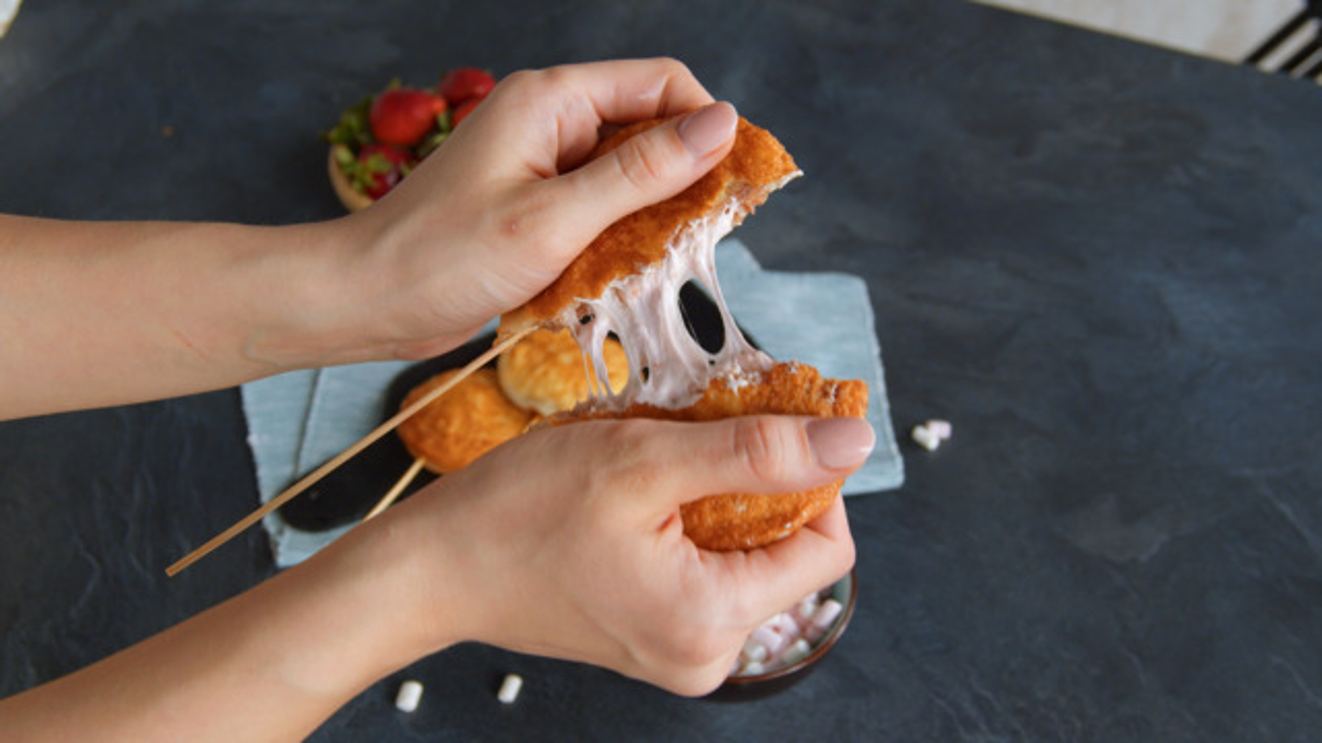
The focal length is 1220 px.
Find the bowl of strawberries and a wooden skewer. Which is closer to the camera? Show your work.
Bowl of strawberries: pixel (397, 133), depth: about 58.5 cm
Wooden skewer: pixel (343, 455), depth: about 35.2 cm
Comparison: 35.2 < 58.5
Closer to the camera: wooden skewer
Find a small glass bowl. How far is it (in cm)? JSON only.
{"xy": [802, 665], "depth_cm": 41.4}
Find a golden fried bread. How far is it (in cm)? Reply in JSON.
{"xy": [666, 347], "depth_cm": 37.6}
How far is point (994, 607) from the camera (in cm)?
48.3
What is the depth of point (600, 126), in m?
0.403
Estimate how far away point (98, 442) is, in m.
0.517
